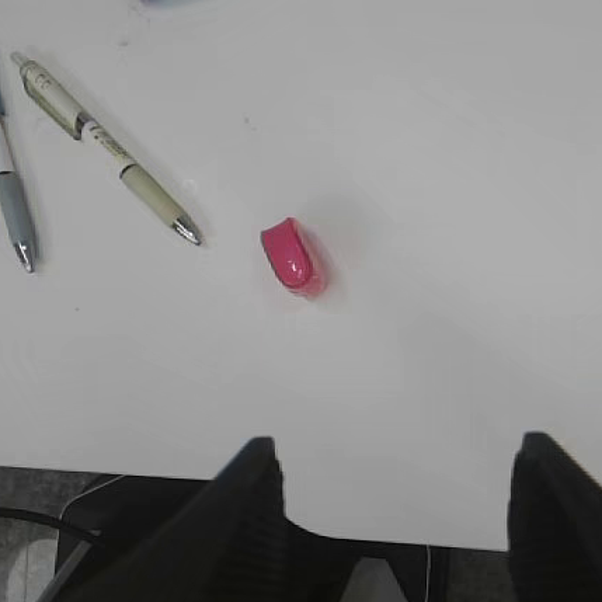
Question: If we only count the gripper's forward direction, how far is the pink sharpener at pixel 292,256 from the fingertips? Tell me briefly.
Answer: Around 8.4 inches to go.

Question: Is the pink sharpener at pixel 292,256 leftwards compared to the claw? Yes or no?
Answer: Yes.

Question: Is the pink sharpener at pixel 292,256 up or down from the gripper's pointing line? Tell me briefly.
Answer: It's down.

